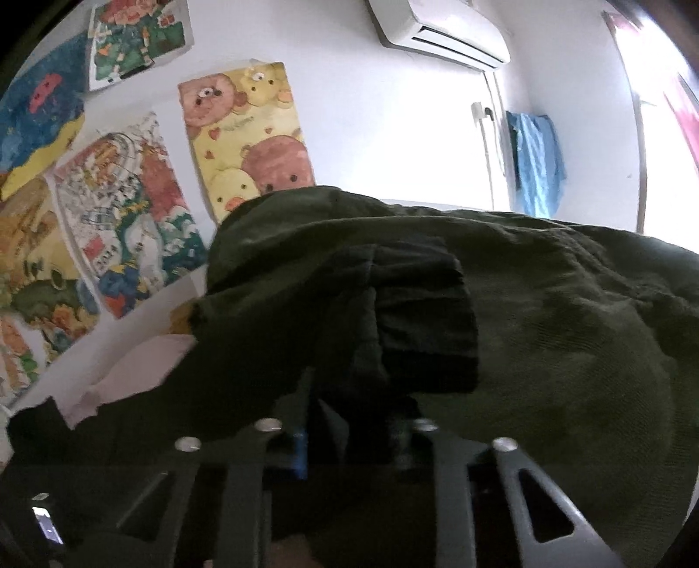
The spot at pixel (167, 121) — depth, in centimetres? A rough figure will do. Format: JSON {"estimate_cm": 36}
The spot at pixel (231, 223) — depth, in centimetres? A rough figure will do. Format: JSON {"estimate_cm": 37}
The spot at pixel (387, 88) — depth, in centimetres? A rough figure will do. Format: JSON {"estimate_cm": 60}
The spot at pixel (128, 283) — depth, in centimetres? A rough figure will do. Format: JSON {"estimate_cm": 43}
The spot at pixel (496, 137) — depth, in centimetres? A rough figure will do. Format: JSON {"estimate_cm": 95}
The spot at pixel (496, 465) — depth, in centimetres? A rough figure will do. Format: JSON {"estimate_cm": 6}
